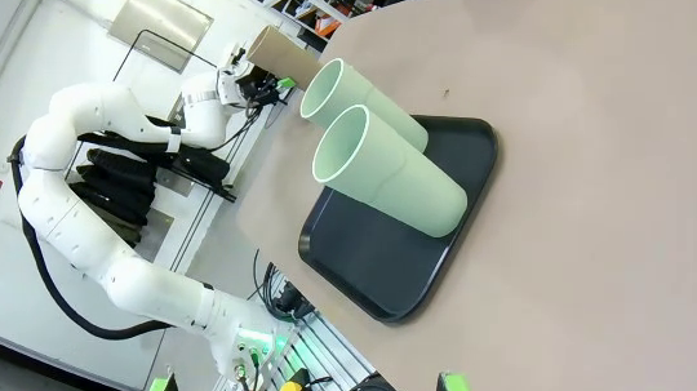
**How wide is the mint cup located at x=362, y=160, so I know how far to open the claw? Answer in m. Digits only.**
0.071

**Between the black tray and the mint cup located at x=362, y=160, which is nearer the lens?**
mint cup

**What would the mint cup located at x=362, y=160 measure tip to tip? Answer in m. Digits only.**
0.171

